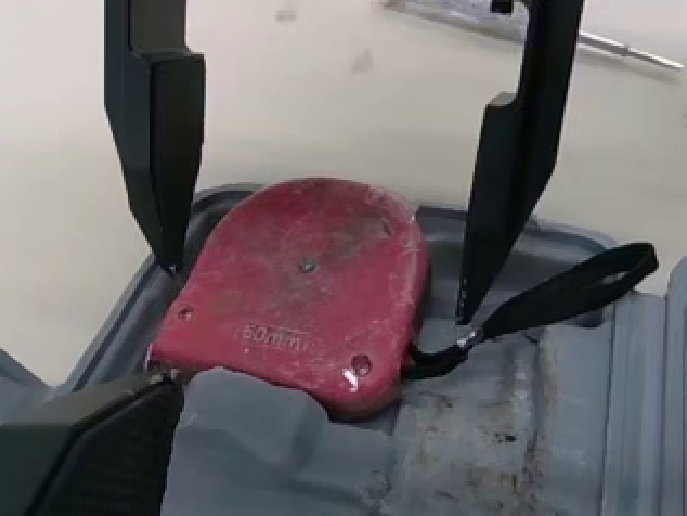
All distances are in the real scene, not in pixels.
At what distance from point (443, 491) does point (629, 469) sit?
0.04m

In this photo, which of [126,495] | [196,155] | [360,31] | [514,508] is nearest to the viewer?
[126,495]

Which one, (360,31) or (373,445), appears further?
(360,31)

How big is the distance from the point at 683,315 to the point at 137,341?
0.13 metres

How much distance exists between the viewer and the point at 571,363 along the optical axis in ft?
0.61

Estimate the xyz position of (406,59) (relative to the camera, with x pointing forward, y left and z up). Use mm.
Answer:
(338, -24, 76)

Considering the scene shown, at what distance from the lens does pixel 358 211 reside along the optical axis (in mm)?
210

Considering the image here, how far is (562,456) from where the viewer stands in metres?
0.17

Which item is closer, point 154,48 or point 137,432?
point 137,432

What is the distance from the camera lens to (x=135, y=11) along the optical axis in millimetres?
186

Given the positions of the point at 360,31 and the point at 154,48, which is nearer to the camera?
the point at 154,48

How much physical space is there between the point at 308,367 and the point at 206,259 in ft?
0.13

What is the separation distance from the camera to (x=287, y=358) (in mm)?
185

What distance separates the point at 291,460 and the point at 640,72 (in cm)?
23.3

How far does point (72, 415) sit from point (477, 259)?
13.2 centimetres

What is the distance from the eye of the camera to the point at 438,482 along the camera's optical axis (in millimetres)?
173

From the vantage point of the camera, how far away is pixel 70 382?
18.8cm

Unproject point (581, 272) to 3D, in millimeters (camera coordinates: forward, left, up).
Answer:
(199, -56, -3)

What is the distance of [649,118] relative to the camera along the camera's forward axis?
30.7cm

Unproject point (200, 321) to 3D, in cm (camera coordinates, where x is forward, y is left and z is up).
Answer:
(19.3, 3.2, -1.5)

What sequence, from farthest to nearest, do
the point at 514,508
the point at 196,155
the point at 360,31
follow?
1. the point at 360,31
2. the point at 196,155
3. the point at 514,508

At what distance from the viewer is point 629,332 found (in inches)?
7.53
